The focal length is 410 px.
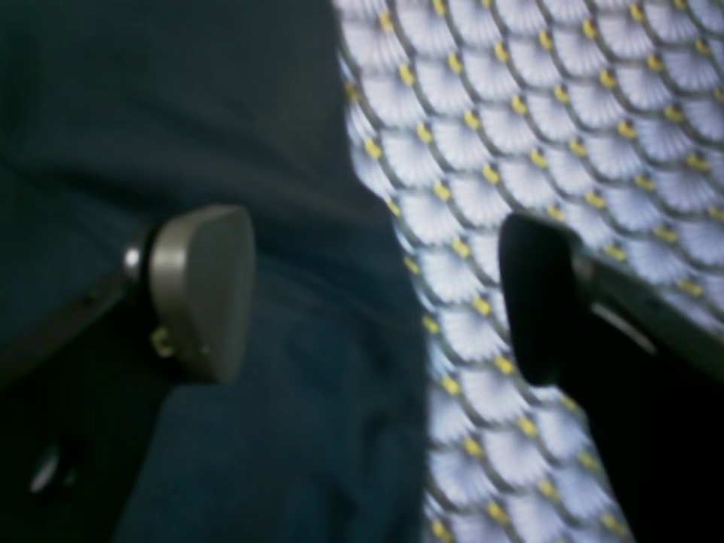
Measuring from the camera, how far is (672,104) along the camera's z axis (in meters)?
0.224

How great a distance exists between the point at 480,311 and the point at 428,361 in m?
0.034

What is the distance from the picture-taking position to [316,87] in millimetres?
180

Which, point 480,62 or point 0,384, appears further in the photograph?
point 480,62

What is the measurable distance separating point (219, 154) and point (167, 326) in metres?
0.115

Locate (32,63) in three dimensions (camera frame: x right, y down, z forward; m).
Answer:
(-0.125, -0.079, 0.160)

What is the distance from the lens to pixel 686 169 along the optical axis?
222mm

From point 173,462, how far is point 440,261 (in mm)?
138

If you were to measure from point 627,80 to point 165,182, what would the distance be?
0.779 ft

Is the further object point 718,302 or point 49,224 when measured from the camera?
point 718,302

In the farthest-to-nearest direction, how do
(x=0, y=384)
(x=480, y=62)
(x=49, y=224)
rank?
(x=480, y=62) → (x=49, y=224) → (x=0, y=384)

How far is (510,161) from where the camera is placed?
0.662 ft

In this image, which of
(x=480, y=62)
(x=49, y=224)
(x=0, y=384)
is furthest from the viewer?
(x=480, y=62)

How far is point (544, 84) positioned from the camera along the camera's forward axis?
20.8 cm

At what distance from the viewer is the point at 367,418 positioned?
178mm

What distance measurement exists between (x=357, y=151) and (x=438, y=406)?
0.397 feet

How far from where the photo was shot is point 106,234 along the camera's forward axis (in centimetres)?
16.0

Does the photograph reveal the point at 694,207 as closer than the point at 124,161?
No

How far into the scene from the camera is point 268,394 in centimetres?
16.8

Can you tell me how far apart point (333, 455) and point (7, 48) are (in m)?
0.203

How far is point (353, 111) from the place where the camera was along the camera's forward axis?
7.29 inches

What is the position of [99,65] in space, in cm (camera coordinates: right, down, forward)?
(-10.2, -8.1, 16.4)

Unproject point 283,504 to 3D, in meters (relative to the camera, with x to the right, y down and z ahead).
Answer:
(-0.032, 0.095, 0.168)
